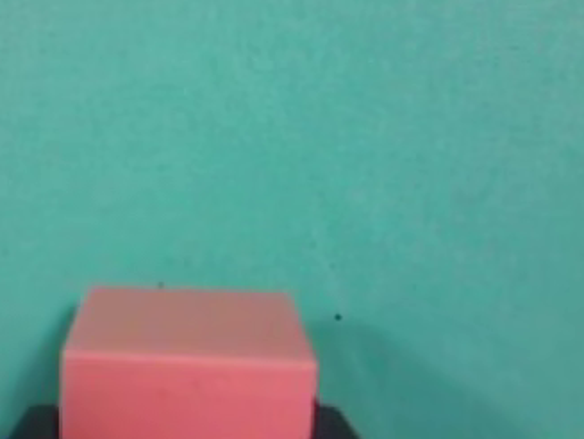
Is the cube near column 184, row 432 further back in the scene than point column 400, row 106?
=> No
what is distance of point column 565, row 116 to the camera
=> Approximately 14.7 centimeters.
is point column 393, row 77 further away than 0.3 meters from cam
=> No
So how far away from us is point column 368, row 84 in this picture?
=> Close to 14.3 centimeters.
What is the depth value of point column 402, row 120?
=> Estimated at 14.3 centimeters.
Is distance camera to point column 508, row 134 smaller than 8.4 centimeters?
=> No
